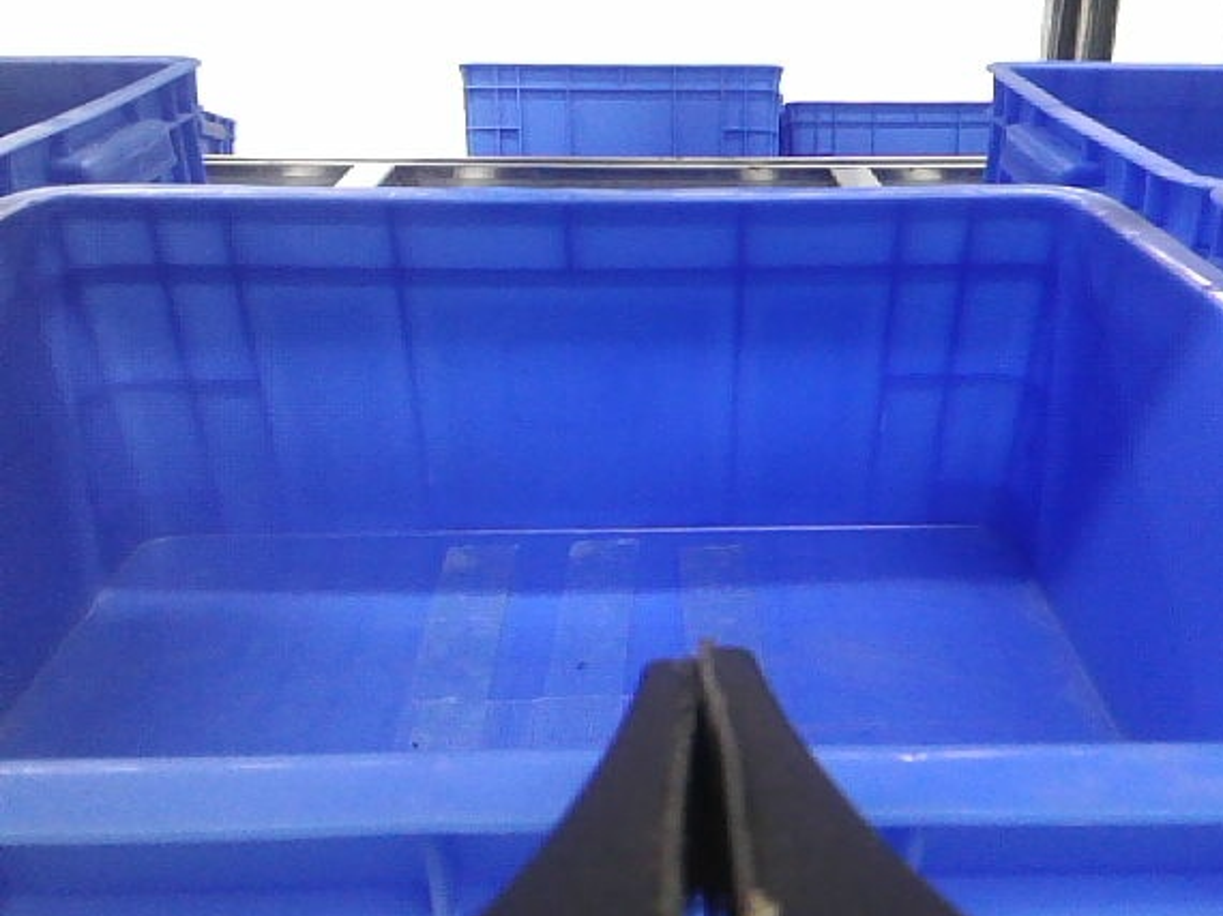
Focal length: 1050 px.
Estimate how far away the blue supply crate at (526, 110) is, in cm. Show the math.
True size ~ 43.9 cm
Opposite edges: (466, 110), (779, 110)
Size in the image = 779 - 466 = 313 px
Distance = focal length * true size / size in the image = 1050 * 43.9 / 313 = 147.3 cm
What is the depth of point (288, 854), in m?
0.166
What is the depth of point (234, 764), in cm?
16.2
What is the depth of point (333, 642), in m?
0.420
